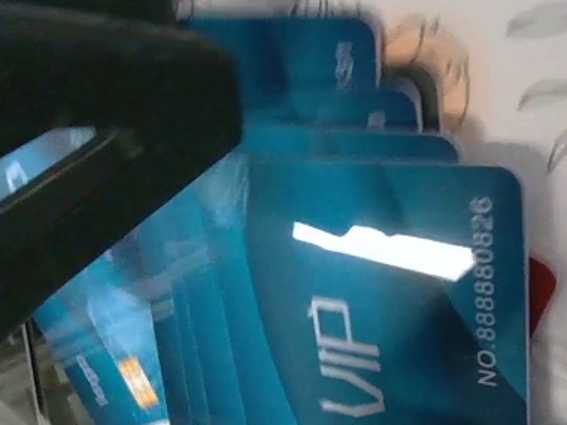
### How far back from the lens is the spot at pixel x=324, y=11? Use a full sentence.
The estimated depth of the spot at pixel x=324, y=11 from the camera is 9.1 cm.

### How far back from the lens is the spot at pixel x=69, y=400? Use a full sentence.
The estimated depth of the spot at pixel x=69, y=400 from the camera is 17.7 cm.

### How far back from the lens is the spot at pixel x=366, y=407? Use a full sentence.
The estimated depth of the spot at pixel x=366, y=407 from the camera is 10.1 cm.

### How far back from the lens is the spot at pixel x=393, y=133? Use a full sentence.
The estimated depth of the spot at pixel x=393, y=133 from the camera is 8.6 cm.

